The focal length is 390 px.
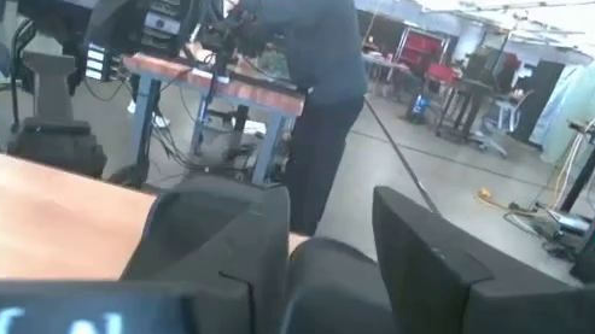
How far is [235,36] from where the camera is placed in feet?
4.85

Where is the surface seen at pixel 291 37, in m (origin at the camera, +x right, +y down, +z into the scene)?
(-0.024, -0.507, 1.522)

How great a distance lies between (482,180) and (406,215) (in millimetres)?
4525

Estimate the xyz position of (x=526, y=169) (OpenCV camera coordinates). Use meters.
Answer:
(2.599, 0.025, 4.463)

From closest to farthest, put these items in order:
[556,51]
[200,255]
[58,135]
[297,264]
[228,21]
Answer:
[200,255] < [297,264] < [58,135] < [228,21] < [556,51]

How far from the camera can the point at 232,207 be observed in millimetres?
281

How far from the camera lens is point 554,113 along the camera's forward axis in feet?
14.06

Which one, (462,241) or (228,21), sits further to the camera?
(228,21)

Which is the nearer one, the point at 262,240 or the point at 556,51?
the point at 262,240

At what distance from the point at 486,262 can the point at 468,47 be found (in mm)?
5310

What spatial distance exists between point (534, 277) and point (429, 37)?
17.241ft

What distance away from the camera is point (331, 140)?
1755 mm

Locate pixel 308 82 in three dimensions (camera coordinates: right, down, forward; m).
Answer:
(0.043, -0.344, 1.585)

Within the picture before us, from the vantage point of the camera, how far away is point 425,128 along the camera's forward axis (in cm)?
524.2

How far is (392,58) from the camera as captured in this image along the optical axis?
4.98 m

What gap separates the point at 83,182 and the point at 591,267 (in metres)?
3.22

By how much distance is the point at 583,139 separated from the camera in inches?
126.81

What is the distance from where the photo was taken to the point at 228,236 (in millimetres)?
76

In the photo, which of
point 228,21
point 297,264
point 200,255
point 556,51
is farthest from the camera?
point 556,51

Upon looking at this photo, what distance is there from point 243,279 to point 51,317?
0.03m

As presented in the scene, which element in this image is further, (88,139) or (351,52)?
(351,52)

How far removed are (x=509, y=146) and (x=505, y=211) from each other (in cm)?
159.6

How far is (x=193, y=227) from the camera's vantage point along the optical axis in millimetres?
268
